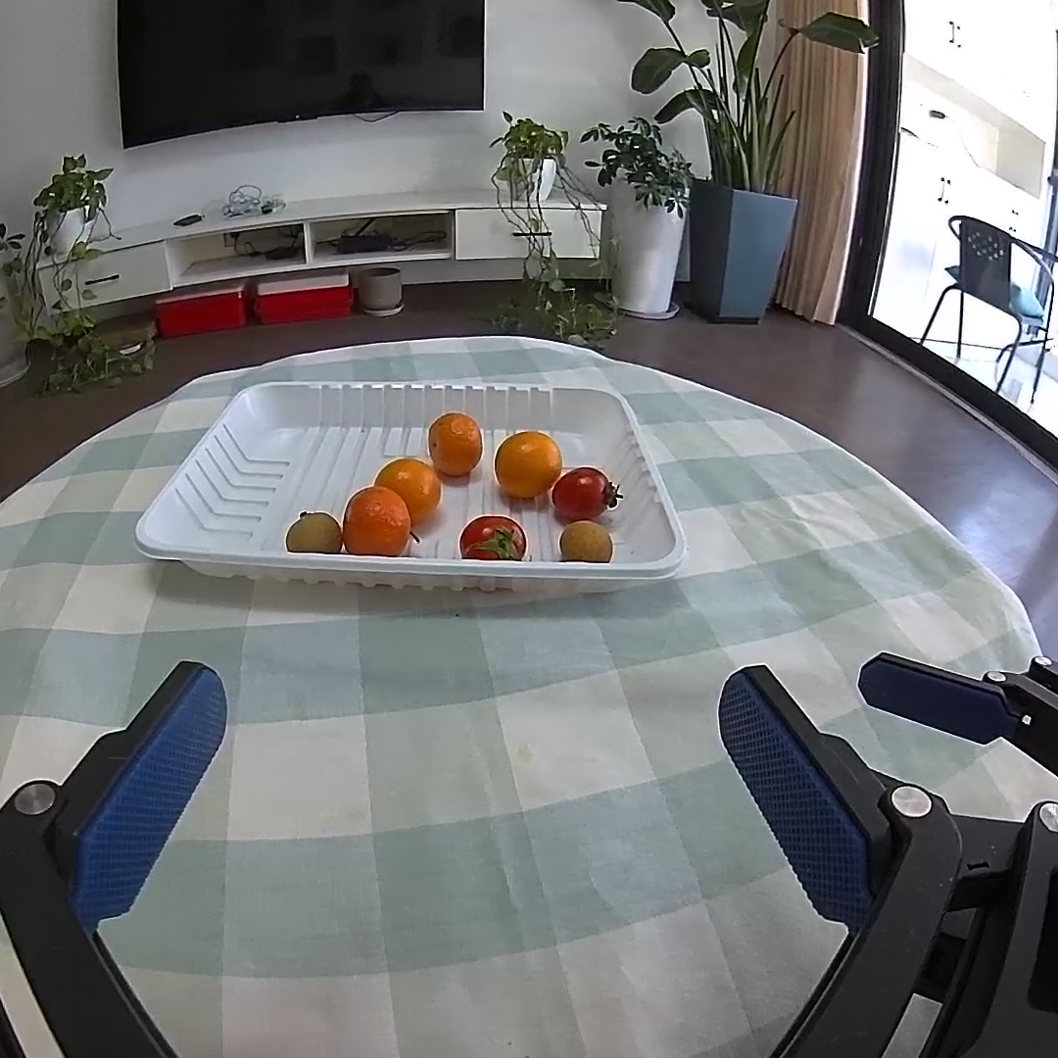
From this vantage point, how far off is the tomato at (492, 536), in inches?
11.0 inches

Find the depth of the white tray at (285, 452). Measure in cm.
40.0 centimetres

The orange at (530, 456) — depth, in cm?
34.0 centimetres

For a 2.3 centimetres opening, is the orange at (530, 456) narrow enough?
No

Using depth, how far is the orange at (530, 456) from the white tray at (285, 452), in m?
0.171 metres

